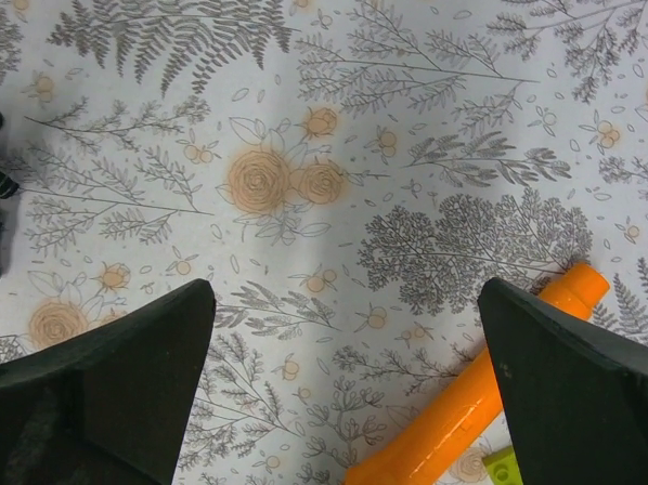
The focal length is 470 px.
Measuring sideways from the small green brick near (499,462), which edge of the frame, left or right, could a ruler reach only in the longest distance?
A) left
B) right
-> A)
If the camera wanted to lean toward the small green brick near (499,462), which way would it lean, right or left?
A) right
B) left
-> A)
